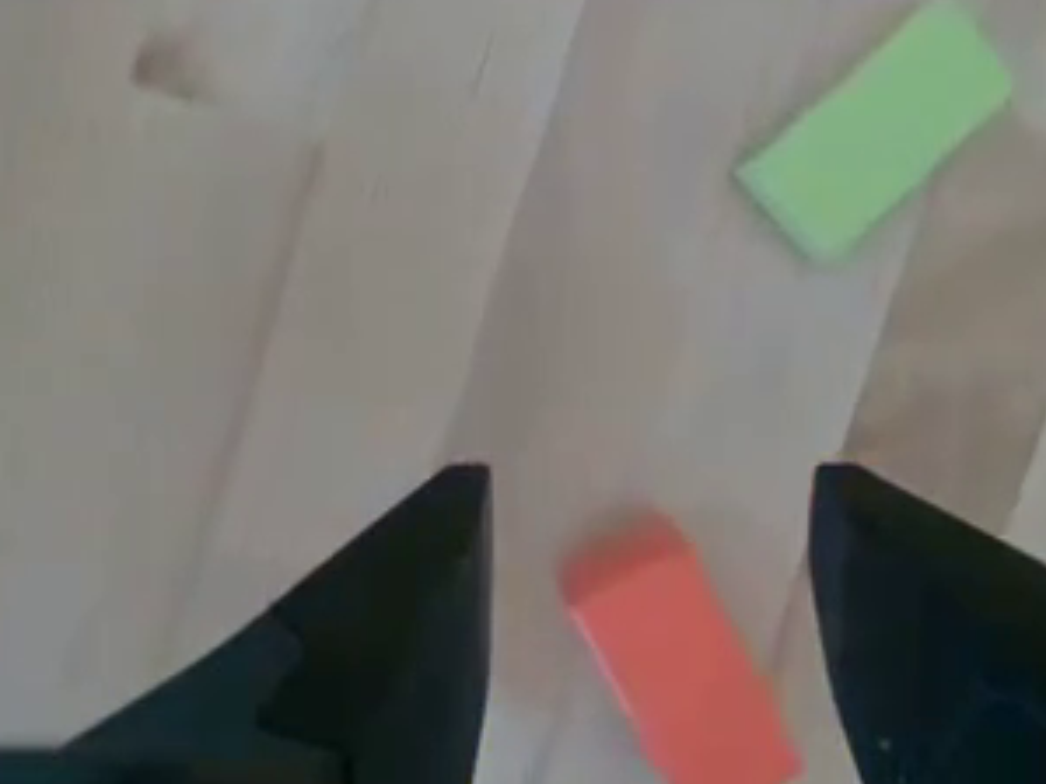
### If a vertical line swept across the image from right to left, which would it hit last: the red block at pixel (676, 670) or the green bar at pixel (872, 124)?
the red block

### If this picture were projected onto a translucent screen, which side would the green bar at pixel (872, 124) be on for someone watching from behind it: left or right?
left

### Sorting the green bar at pixel (872, 124) and the red block at pixel (676, 670) by pixel row counted from the top, largest first, which ends up first in the list: the red block at pixel (676, 670) or the green bar at pixel (872, 124)?
the red block

